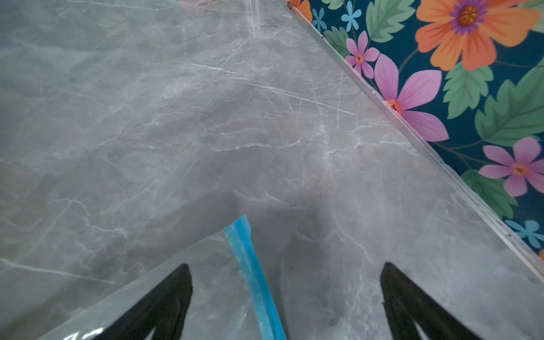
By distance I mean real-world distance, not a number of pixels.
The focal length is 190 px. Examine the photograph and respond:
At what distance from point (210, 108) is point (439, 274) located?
0.238 m

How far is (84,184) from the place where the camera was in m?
0.154

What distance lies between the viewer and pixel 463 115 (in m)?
0.198

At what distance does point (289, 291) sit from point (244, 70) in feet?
0.669

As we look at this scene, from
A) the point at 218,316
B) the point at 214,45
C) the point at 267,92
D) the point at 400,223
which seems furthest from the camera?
the point at 214,45

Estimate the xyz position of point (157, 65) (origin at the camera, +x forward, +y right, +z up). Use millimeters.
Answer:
(207, -135, 102)

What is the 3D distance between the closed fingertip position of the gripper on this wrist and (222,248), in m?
0.065

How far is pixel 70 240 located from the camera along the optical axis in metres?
0.139

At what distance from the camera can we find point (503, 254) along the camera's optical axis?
158mm

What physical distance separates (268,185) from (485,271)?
0.608 feet

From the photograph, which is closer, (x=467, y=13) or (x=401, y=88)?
(x=467, y=13)

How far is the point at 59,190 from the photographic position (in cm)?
15.2

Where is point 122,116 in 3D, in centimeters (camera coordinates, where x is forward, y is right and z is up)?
(18.0, -15.0, 4.3)

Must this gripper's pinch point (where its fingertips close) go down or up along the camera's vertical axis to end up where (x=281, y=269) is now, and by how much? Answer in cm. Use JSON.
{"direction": "down", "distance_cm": 2.1}

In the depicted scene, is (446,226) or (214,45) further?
(214,45)

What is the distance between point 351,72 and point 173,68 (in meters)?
0.205

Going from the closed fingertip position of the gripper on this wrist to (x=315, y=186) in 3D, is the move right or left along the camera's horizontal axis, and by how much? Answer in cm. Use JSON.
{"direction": "right", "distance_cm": 3.0}

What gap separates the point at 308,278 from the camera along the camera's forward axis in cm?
13.9

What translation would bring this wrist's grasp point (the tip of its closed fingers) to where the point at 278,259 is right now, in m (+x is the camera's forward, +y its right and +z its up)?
(0.046, -0.003, -0.015)

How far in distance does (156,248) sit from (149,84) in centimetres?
15.4

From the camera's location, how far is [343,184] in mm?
169

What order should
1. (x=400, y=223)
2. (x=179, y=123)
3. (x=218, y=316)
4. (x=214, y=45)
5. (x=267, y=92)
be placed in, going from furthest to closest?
(x=214, y=45) → (x=267, y=92) → (x=179, y=123) → (x=400, y=223) → (x=218, y=316)

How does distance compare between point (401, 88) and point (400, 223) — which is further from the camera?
point (401, 88)

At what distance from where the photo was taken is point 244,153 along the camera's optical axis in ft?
0.567

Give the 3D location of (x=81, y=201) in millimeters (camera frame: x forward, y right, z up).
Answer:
(149, -157, -27)

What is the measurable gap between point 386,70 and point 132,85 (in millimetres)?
290

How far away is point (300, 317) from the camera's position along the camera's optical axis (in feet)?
0.428
